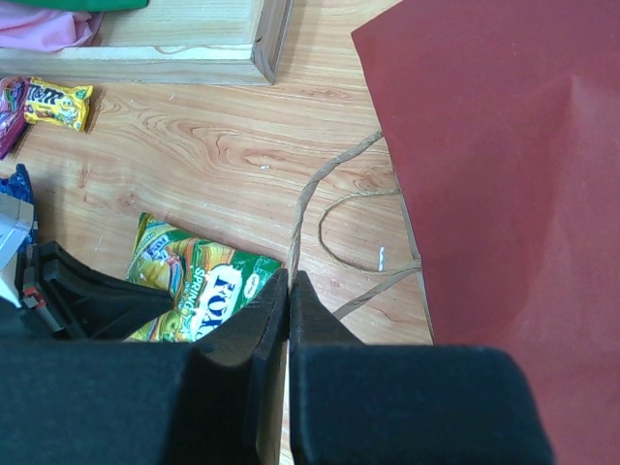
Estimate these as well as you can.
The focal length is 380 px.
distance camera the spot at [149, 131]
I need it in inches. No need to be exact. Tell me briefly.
Close to 18 inches.
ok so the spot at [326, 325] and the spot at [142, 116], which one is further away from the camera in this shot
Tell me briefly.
The spot at [142, 116], I'd say.
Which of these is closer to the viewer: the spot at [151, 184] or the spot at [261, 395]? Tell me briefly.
the spot at [261, 395]
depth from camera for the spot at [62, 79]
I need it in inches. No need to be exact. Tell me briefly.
21 inches, roughly.
